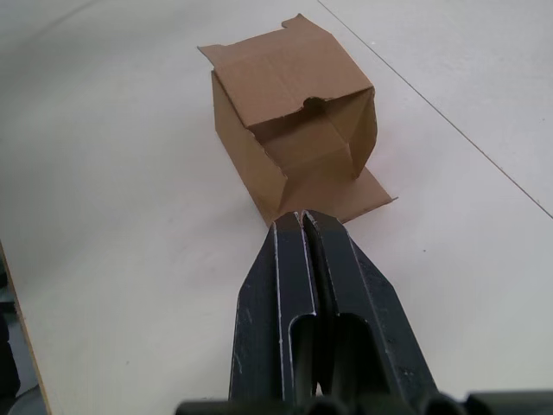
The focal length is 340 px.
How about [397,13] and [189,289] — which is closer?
[189,289]

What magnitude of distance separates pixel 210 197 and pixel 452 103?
247 millimetres

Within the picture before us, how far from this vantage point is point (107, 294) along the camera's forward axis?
22.4 cm

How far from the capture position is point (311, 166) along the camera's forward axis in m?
0.276

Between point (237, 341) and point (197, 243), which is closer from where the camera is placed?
point (237, 341)

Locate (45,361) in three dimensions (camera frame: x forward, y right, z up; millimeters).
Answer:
(203, -141, -95)

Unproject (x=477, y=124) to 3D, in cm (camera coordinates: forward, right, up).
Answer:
(31.1, 18.7, 7.5)

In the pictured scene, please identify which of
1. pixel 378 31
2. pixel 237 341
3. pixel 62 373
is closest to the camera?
pixel 237 341

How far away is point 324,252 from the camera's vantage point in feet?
0.230

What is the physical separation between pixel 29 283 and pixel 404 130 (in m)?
0.316

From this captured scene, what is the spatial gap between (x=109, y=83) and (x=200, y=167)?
134 millimetres

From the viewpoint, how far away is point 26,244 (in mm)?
239

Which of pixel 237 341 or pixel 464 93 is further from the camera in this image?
pixel 464 93

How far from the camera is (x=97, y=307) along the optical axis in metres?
0.219

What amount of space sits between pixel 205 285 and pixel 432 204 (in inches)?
7.21

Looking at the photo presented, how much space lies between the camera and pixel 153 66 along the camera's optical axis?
32.8 cm

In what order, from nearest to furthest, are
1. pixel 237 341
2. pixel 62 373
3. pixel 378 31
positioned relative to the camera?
pixel 237 341 → pixel 62 373 → pixel 378 31

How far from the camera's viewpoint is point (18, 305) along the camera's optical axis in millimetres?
220

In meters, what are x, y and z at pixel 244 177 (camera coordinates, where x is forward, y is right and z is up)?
(0.263, -0.024, 0.021)

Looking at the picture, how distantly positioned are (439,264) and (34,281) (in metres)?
0.281

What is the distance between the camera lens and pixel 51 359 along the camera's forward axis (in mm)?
204

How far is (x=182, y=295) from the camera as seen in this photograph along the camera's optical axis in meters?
0.225

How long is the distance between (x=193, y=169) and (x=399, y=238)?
16.9cm
